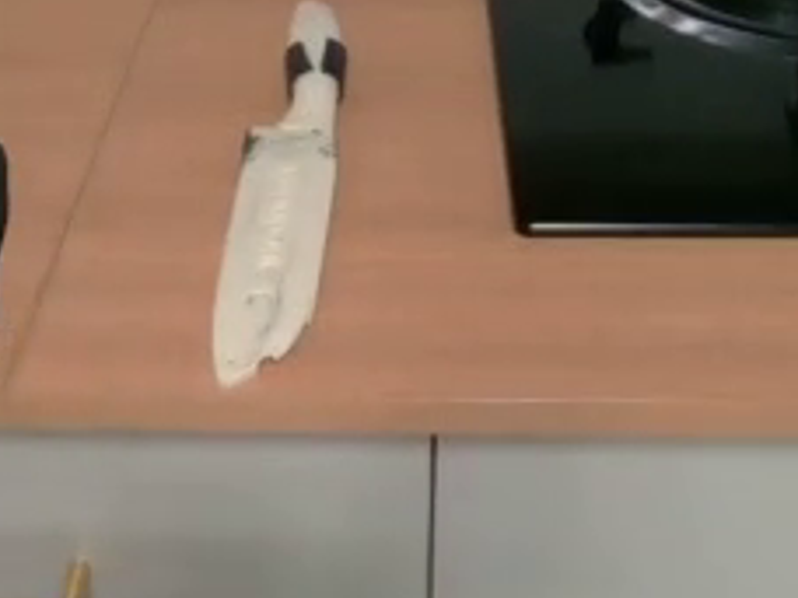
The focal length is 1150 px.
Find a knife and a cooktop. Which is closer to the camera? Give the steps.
Knife: at (285, 190), depth ≈ 49.2 cm
Cooktop: at (775, 19), depth ≈ 61.7 cm
Depths: 49.2 < 61.7
Closer: knife
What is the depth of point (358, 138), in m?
0.544
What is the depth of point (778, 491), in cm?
47.8
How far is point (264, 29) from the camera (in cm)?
62.4
